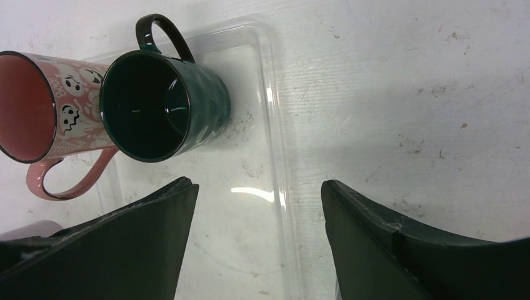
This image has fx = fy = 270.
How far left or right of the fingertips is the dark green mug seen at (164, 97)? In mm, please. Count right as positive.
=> -102
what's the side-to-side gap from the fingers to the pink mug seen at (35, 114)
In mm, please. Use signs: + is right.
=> -202
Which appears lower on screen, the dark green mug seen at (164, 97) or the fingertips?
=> the fingertips
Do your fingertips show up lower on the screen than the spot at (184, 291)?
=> no
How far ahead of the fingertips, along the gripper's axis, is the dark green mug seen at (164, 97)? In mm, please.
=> 147
